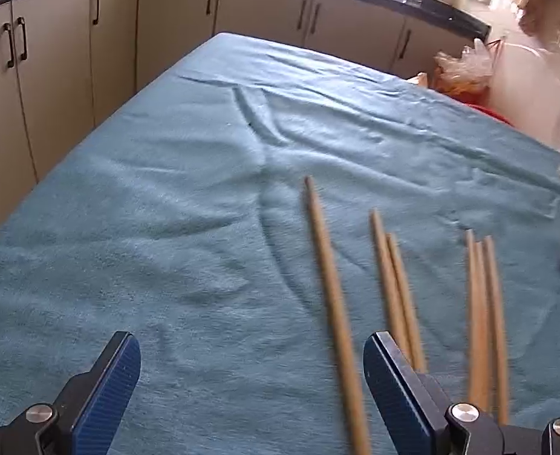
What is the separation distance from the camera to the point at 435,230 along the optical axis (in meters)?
0.270

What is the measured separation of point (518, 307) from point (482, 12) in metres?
1.547

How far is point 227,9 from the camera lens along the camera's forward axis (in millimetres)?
1291

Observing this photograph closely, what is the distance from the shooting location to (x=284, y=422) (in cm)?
14.3

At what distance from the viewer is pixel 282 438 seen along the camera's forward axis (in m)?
0.137

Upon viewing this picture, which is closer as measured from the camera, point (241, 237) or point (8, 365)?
point (8, 365)

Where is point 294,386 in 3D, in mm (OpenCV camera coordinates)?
(7, 71, 157)

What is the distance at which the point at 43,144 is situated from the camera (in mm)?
1008

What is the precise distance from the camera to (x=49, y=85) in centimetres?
93.3

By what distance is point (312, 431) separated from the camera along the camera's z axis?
0.143 metres

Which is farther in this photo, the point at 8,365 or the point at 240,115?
the point at 240,115

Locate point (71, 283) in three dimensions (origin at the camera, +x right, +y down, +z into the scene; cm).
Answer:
(-10.5, 2.8, 16.6)

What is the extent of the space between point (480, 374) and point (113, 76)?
5.150ft

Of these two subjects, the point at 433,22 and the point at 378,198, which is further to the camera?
the point at 433,22

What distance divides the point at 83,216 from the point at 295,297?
13.2 centimetres

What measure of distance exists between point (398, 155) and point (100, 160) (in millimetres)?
266

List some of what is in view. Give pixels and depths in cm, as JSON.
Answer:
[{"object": "loose chopsticks", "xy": [344, 369], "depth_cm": 16.6}, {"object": "blue cloth", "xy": [134, 259], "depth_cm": 18.7}]

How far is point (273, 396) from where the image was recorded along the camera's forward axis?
152mm
